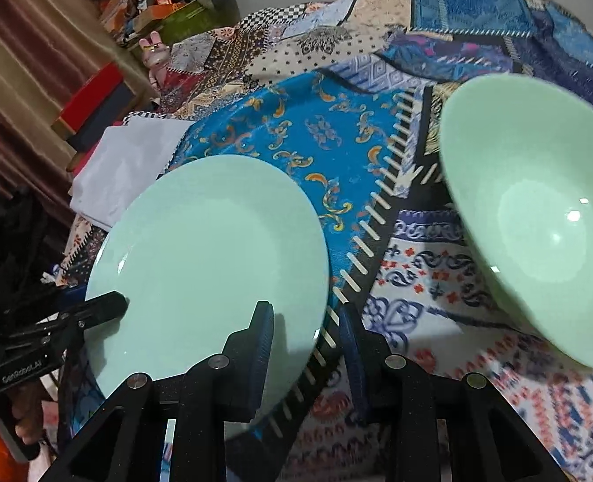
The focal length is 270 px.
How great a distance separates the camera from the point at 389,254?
0.441 ft

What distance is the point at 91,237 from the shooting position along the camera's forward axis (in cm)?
51.8

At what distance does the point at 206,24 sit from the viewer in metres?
1.04

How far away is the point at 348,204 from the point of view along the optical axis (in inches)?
6.11

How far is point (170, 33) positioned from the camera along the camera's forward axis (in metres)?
0.92

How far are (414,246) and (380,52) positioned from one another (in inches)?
7.78

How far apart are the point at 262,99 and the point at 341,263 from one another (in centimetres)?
15.0

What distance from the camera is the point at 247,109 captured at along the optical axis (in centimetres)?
20.1

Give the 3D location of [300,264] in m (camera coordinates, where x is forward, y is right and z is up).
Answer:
(0.138, 0.002, -0.012)

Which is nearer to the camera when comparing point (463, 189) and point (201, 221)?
point (463, 189)

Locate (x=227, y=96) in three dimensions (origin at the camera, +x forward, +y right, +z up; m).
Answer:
(0.526, -0.153, 0.318)

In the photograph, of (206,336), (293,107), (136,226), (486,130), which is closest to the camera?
(486,130)

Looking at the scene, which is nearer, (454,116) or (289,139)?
(454,116)

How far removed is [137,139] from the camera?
516 millimetres

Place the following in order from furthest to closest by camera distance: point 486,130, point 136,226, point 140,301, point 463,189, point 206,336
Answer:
point 136,226 → point 140,301 → point 206,336 → point 486,130 → point 463,189

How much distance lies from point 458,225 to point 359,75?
0.551 feet

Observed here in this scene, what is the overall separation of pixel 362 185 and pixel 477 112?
0.08 metres

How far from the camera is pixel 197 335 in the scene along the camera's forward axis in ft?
0.47

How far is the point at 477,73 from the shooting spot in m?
0.17

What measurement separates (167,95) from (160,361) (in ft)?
2.66

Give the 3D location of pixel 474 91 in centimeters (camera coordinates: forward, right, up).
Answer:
(9.2, 8.2, 7.0)

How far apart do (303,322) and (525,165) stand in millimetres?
147

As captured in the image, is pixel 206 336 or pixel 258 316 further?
pixel 206 336
